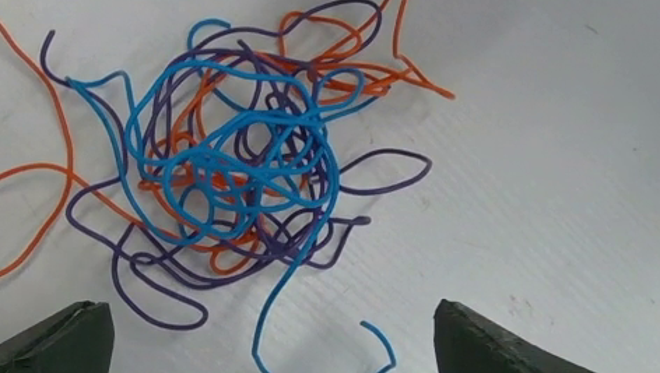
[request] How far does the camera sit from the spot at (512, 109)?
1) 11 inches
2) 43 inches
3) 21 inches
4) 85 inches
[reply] 1
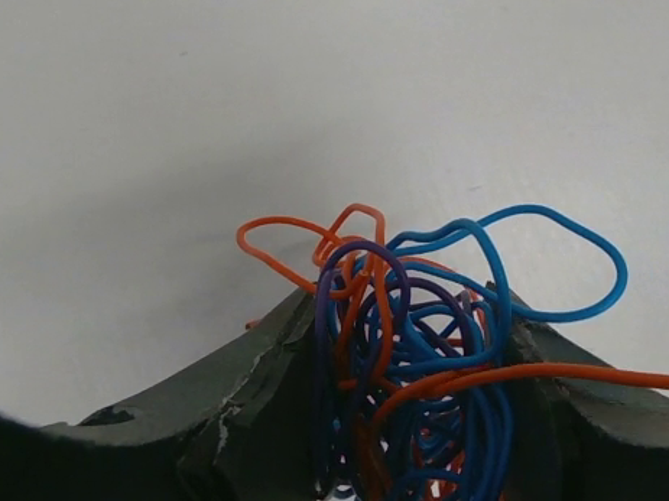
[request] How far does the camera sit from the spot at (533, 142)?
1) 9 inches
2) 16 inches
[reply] 1
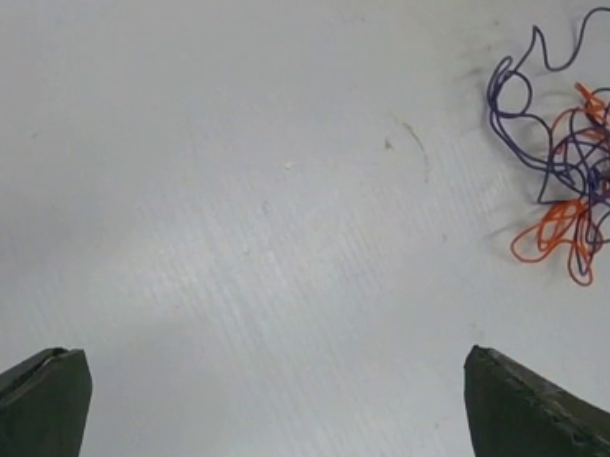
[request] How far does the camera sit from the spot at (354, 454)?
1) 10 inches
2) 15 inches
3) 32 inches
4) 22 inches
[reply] 2
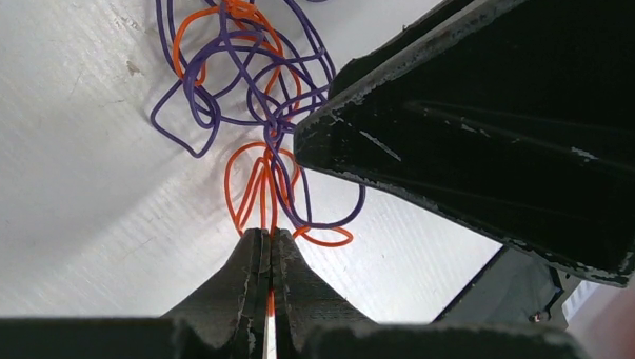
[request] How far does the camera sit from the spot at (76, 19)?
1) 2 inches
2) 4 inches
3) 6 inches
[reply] 3
